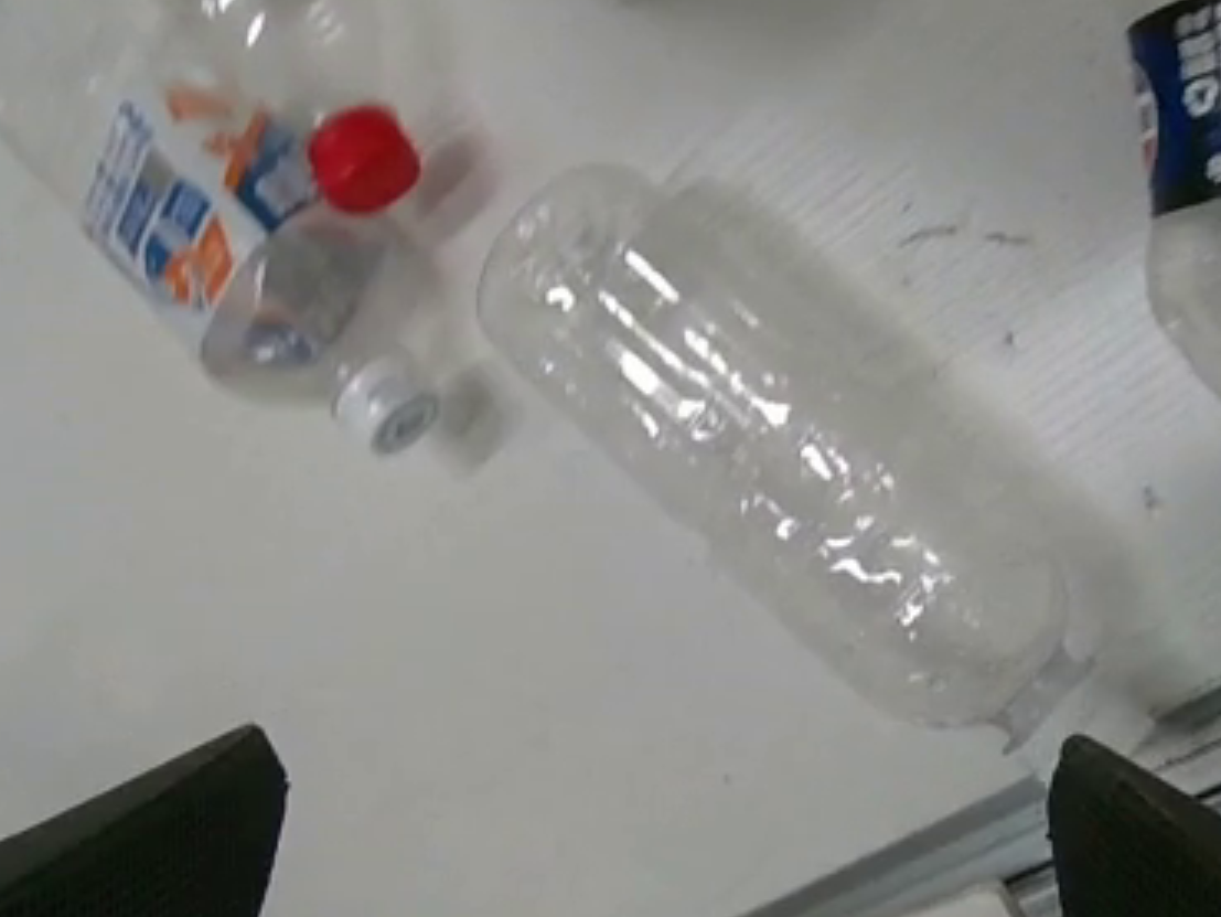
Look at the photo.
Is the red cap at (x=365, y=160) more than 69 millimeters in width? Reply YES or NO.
NO.
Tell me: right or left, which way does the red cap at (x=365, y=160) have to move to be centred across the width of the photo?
right
